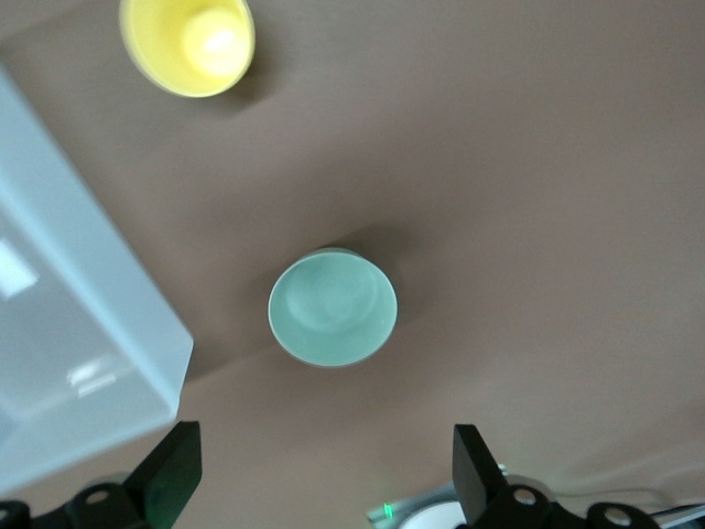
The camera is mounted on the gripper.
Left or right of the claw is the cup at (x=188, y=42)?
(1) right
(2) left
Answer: 2
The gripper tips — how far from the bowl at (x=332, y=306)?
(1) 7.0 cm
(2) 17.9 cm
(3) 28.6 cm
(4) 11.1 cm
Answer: 3
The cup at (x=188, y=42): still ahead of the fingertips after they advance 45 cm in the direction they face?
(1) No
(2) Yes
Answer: 1
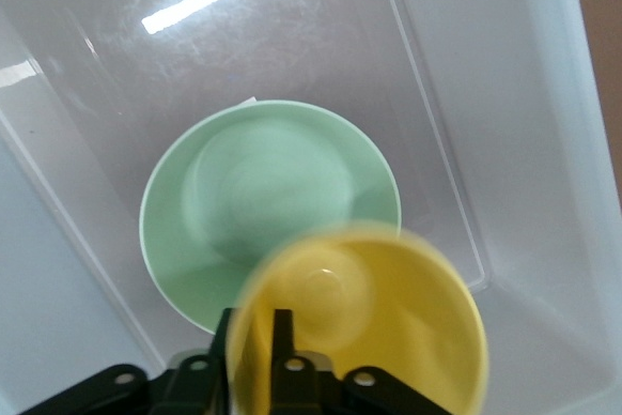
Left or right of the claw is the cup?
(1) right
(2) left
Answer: 1
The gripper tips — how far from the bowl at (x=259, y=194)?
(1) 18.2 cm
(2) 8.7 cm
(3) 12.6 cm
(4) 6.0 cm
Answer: 2
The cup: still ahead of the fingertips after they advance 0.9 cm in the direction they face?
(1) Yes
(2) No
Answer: 1
